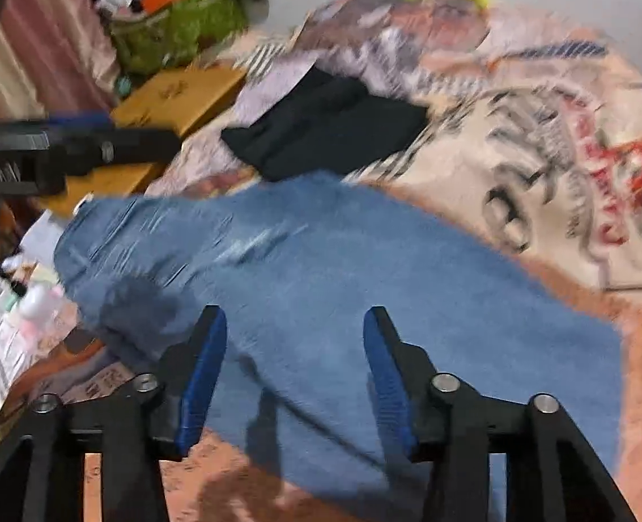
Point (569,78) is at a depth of 40.4 centimetres.
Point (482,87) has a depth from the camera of 49.5 centimetres.
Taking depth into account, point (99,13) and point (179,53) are 61.5 centimetres apart.
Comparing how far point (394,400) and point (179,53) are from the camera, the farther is point (179,53).
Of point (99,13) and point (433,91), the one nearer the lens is point (433,91).
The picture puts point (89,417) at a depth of 6.3 centimetres.
